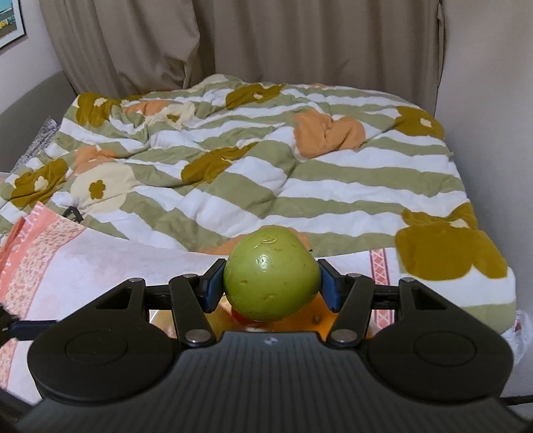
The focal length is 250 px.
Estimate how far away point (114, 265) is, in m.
0.267
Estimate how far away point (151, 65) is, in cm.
104.1
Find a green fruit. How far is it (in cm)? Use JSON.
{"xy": [271, 275], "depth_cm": 10.9}
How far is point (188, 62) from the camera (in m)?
0.992
